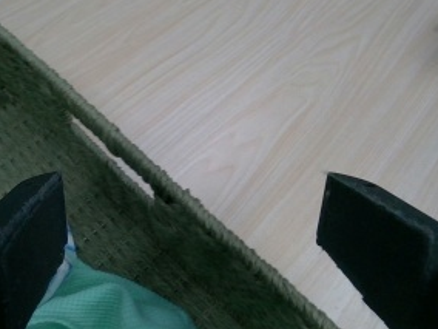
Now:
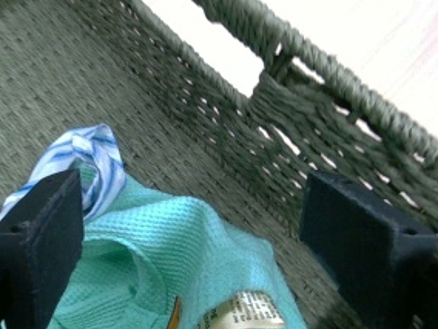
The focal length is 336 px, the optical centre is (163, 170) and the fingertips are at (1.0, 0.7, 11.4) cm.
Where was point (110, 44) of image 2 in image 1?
[66, 144]
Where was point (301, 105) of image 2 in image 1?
[180, 218]
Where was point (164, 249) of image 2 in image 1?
[95, 326]
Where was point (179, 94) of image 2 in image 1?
[116, 191]
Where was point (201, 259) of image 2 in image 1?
out of view
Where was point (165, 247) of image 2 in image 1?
[96, 325]
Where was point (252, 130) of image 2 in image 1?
[163, 225]
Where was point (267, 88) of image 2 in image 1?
[158, 203]
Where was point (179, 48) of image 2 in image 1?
[106, 163]
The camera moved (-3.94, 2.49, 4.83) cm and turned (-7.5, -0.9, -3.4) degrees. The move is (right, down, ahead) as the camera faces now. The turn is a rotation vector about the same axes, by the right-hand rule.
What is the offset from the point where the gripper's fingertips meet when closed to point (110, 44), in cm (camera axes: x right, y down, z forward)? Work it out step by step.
Match in image 1: (66, 144)
Lens distortion: small
With the camera's turn undone = (66, 144) rotated by (7.5, 0.9, 3.4) degrees = (73, 94)
Parallax in y = 94 - 44 = 50 px
Pixels from centre = 94 - 170 = -76 px
Depth = (focal length * move down - pixels from centre * move ahead) / parallax = (336 * 2.49 - (-76) * 4.83) / 50 = (836.64 - (-367.08)) / 50 = 1203.72 / 50 = 24.1 cm
Right of the camera = (x - centre x) * depth / focal length = (110 - 163) * 24.1 / 336 = -3.8 cm
Down from the camera = (y - centre y) * depth / focal length = (44 - 170) * 24.1 / 336 = -9.0 cm
From the fingertips = (right, down, depth) - fingertips = (-3.8, -9.0, 24.1) - (1.0, 0.7, 11.4) = (-4.8, -9.7, 12.7) cm
If I closed now, would that point be between the fingertips? no
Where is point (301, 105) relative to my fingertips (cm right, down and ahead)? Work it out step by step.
Match in image 1: (180, 218)
Lens distortion: small
With the camera's turn undone = (180, 218) rotated by (7.5, 0.9, 3.4) degrees = (184, 175)
Parallax in x = 184 - 301 = -117 px
Pixels from centre = 184 - 163 = 21 px
Depth = (focal length * move right - pixels from centre * move ahead) / parallax = (336 * (-3.94) - 21 * 4.83) / (-117) = (-1323.84 - 101.43) / (-117) = -1425.27 / (-117) = 12.2 cm
Right of the camera = (x - centre x) * depth / focal length = (301 - 163) * 12.2 / 336 = 5.0 cm
Down from the camera = (y - centre y) * depth / focal length = (105 - 170) * 12.2 / 336 = -2.4 cm
From the fingertips = (right, down, depth) - fingertips = (5.0, -2.4, 12.2) - (1.0, 0.7, 11.4) = (4.0, -3.1, 0.8) cm
If I closed now, would that point be between the fingertips? no
